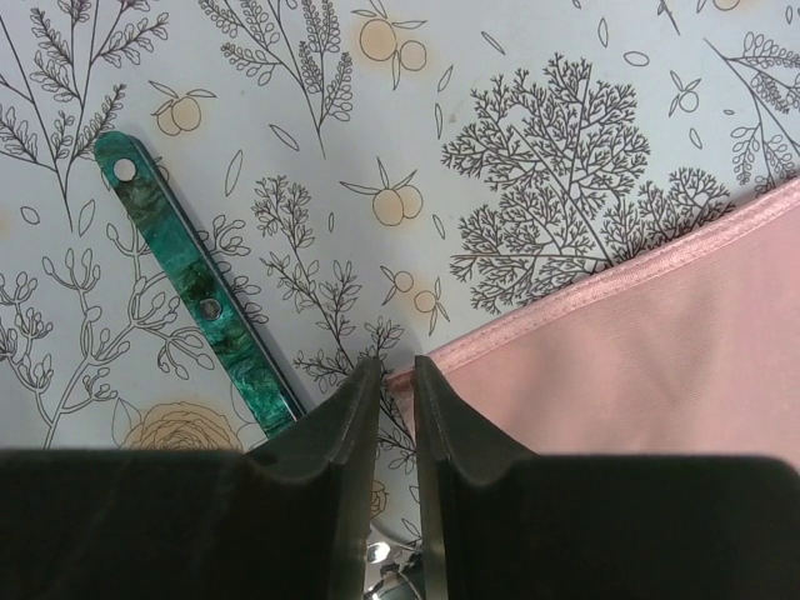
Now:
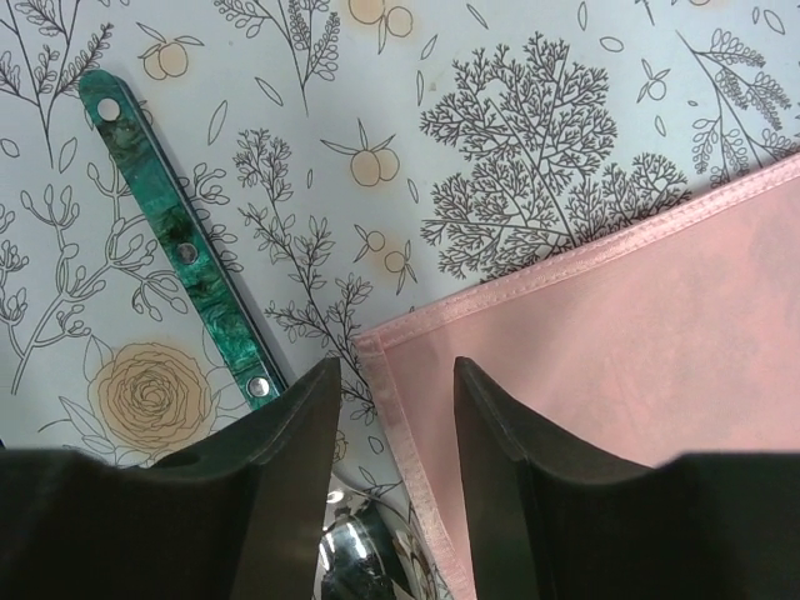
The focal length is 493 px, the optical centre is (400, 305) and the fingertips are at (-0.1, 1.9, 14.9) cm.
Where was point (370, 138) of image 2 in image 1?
[391, 176]
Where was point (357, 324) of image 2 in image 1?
[390, 369]
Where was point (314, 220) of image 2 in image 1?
[338, 265]
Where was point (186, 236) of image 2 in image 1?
[209, 292]
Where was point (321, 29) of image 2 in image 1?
[334, 70]
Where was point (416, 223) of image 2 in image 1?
[445, 259]
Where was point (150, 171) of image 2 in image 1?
[169, 228]
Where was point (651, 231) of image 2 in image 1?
[695, 248]
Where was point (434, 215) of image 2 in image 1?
[463, 250]
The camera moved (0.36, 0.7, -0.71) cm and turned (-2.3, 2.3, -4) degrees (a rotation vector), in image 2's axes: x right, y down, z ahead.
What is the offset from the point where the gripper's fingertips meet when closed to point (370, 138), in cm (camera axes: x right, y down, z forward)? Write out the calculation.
In image 1: (391, 176)
Lens distortion: small
Without the rotation = (391, 176) rotated by (2.3, -2.3, 4) degrees = (381, 153)
Shift in y = 153 - 138 = 15 px
Pixels from centre = 153 - 305 = -152 px
Depth = (focal length * move down - pixels from centre * move ahead) / shift = (493 * 0.7 - (-152) * (-0.71)) / 15 = (345.1 - 107.92) / 15 = 237.18 / 15 = 15.8 cm
Right of the camera = (x - centre x) * depth / focal length = (370 - 400) * 15.8 / 493 = -1.0 cm
Down from the camera = (y - centre y) * depth / focal length = (138 - 305) * 15.8 / 493 = -5.4 cm
Offset = (right, down, depth) - fingertips = (-1.0, -5.4, 15.8) - (-0.1, 1.9, 14.9) = (-0.9, -7.3, 0.9) cm
If I closed now, would that point be between the fingertips? no
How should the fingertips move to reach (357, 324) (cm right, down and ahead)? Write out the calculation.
In image 1: (390, 369)
Lens distortion: small
Without the rotation = (390, 369) rotated by (2.3, -2.3, 4) degrees = (367, 348)
Shift in y = 348 - 324 = 24 px
Pixels from centre = 348 - 305 = 43 px
Depth = (focal length * move down - pixels from centre * move ahead) / shift = (493 * 0.7 - 43 * (-0.71)) / 24 = (345.1 - (-30.53)) / 24 = 375.63 / 24 = 15.7 cm
Right of the camera = (x - centre x) * depth / focal length = (357 - 400) * 15.7 / 493 = -1.4 cm
Down from the camera = (y - centre y) * depth / focal length = (324 - 305) * 15.7 / 493 = 0.6 cm
Offset = (right, down, depth) - fingertips = (-1.4, 0.6, 15.7) - (-0.1, 1.9, 14.9) = (-1.3, -1.3, 0.8) cm
If I closed now, would that point be between the fingertips? maybe
